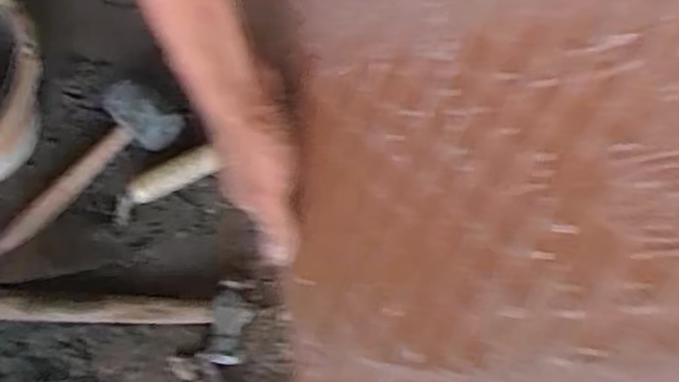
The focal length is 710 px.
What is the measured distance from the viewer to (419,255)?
0.405 metres

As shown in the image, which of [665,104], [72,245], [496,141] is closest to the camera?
[665,104]

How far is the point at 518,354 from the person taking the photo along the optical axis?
369 millimetres

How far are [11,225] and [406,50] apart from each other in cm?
60.1

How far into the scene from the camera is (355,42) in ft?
1.415

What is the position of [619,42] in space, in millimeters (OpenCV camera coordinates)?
(126, -68, 330)

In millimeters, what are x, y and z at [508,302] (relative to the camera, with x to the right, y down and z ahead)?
(85, 56, 372)

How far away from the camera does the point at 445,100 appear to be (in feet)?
1.286

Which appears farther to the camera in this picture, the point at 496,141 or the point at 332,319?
the point at 332,319

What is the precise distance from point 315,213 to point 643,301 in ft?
0.639

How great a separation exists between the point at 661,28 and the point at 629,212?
0.267 ft

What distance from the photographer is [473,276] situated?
0.384 m

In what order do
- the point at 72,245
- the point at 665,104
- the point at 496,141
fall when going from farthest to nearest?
the point at 72,245
the point at 496,141
the point at 665,104

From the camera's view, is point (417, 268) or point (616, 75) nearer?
point (616, 75)

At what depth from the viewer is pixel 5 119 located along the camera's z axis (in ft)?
2.301

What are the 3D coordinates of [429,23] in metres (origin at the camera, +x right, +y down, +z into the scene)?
(0.050, -0.093, 0.398)

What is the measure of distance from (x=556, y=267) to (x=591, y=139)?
0.210 ft

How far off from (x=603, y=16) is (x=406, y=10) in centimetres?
11.3

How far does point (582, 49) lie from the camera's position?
1.118 ft

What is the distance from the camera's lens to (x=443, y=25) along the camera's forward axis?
1.287 feet

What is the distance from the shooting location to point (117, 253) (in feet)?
2.709

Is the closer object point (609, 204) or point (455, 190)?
point (609, 204)

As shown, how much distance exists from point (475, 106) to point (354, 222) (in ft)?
0.339
